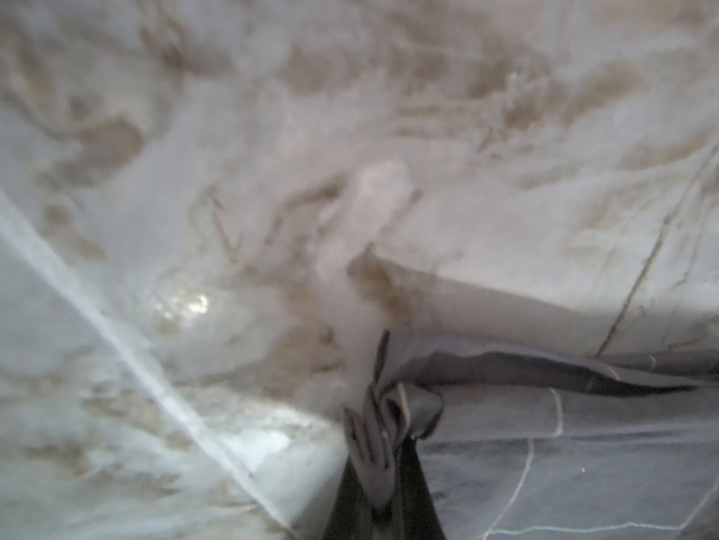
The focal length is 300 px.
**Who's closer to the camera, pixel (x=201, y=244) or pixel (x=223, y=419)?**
pixel (x=201, y=244)

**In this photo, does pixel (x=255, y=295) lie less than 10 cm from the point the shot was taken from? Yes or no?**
yes

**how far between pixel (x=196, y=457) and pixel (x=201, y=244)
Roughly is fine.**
6 cm

